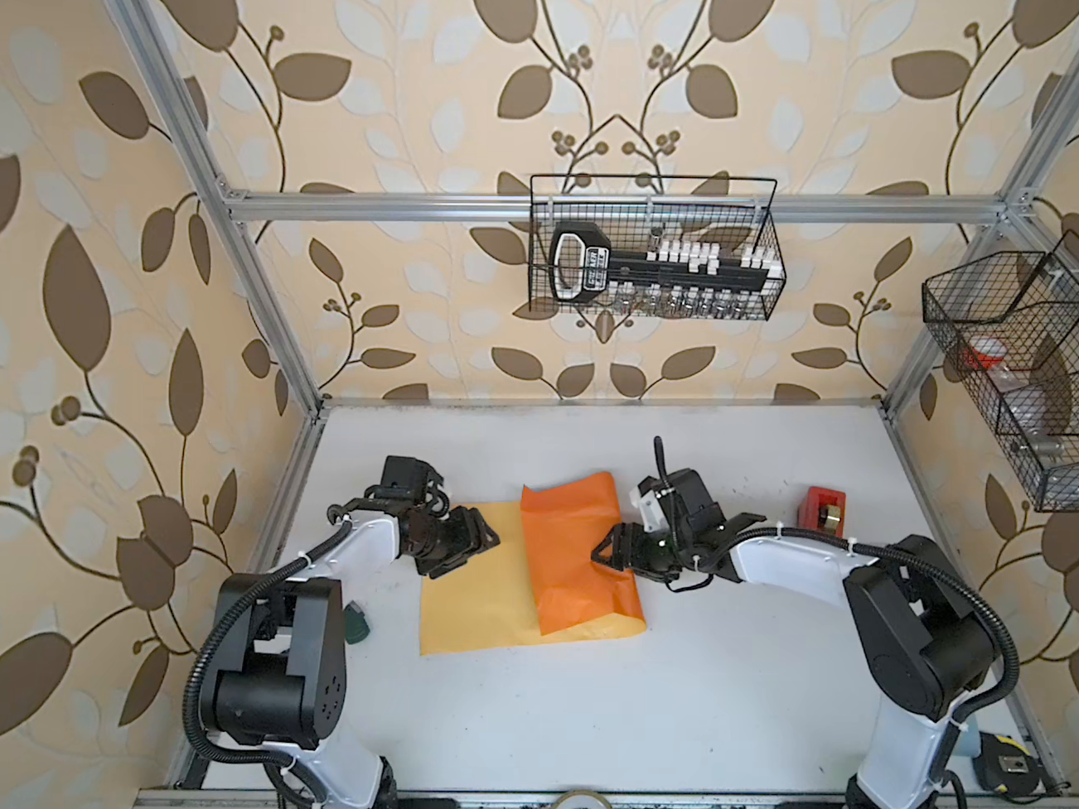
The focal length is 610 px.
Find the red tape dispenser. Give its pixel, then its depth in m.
(821, 510), 0.979 m
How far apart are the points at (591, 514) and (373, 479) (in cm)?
35.7
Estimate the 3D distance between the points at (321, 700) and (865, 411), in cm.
112.4
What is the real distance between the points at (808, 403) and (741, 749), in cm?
71.5
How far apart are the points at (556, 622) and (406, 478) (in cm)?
30.0
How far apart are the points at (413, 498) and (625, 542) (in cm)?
29.6
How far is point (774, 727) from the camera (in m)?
0.841
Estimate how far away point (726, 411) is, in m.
1.217
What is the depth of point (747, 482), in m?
1.106
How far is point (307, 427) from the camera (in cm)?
125.4
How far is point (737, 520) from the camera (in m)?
0.751
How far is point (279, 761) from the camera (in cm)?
52.8
